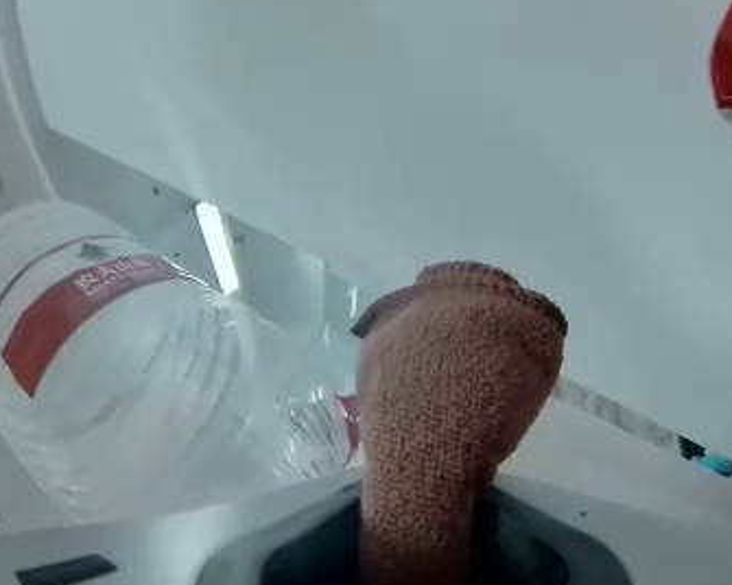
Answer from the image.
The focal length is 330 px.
**what is distance of pixel <263, 114> to the camera
(in cm) Digits only.**
37.5

**what is distance of the cloth at <449, 378> to the camera
(in cm) Digits only.**
7.4

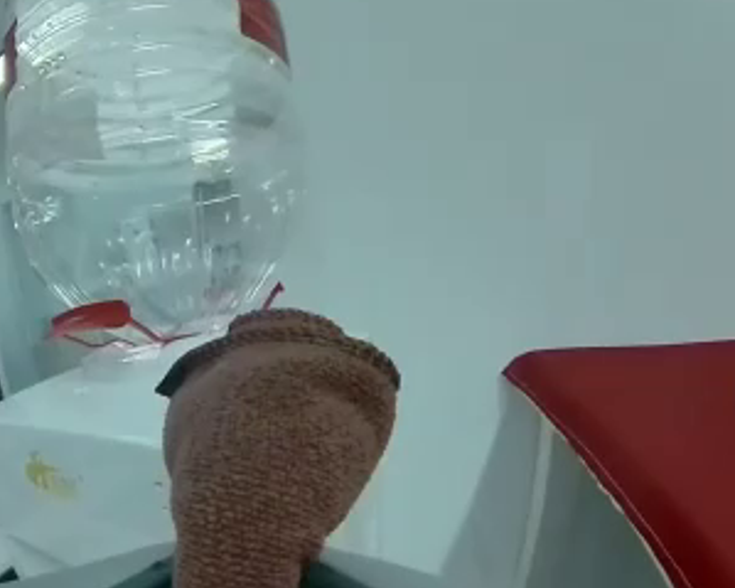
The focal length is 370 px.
**what is distance of pixel <94, 375> to the camera
(in cm) Digits only.**
20.6

**what is distance of the cloth at <276, 444> to the camera
(in cm) Digits only.**
6.9

